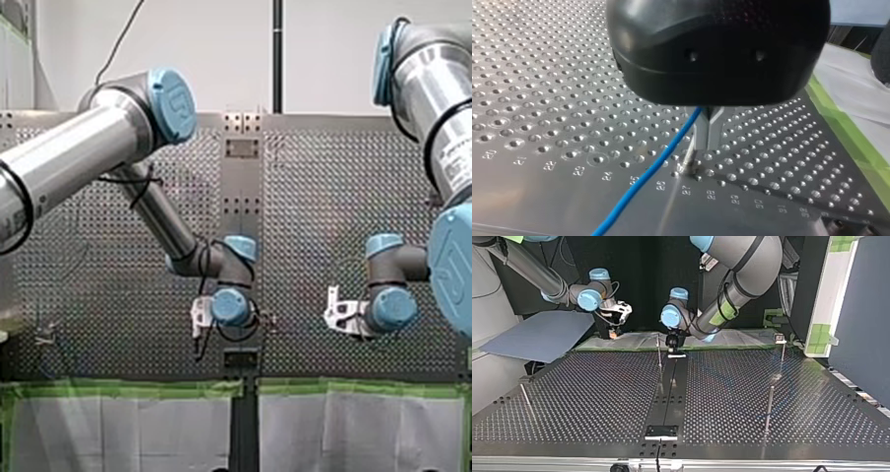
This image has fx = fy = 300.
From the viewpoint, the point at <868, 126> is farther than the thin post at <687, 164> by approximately eighteen centimetres.
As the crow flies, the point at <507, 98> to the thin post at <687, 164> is seventeen centimetres.
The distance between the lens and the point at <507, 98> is twenty-six centimetres.
